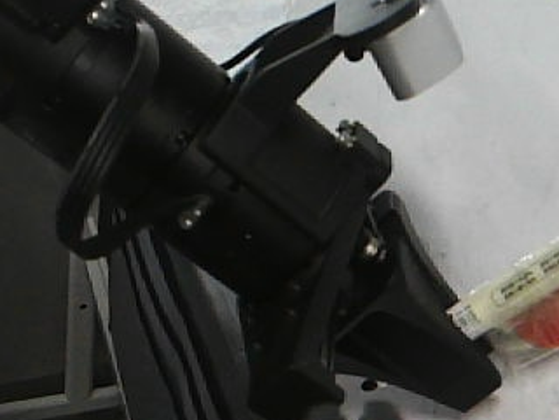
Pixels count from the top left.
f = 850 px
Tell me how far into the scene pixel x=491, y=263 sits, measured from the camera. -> Depth: 0.344 meters.
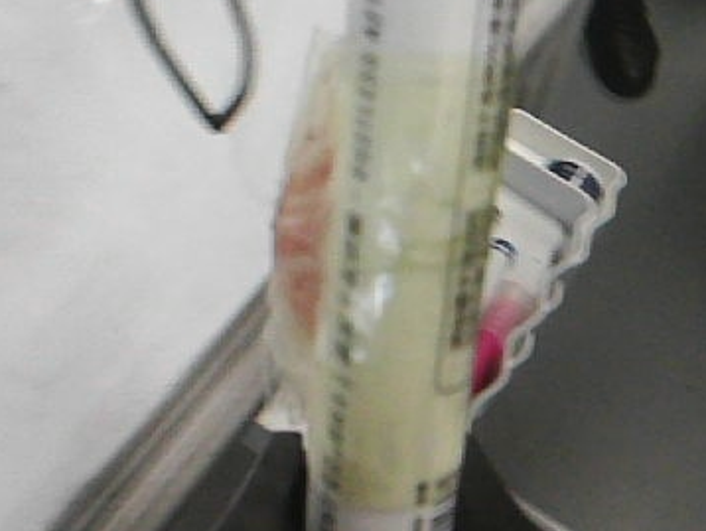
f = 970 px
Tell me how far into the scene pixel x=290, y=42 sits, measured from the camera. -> Depth: 0.241 meters.
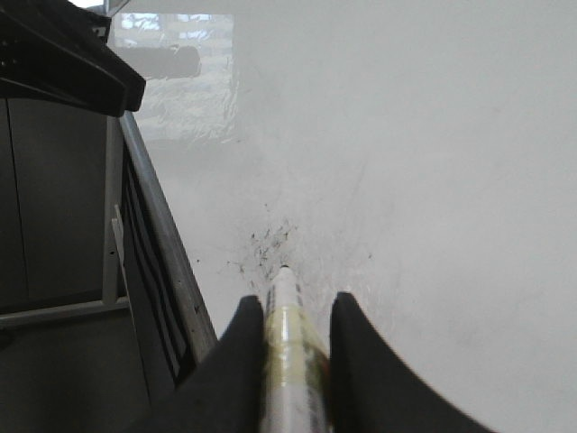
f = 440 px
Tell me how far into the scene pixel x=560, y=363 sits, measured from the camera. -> Depth: 0.208 meters.
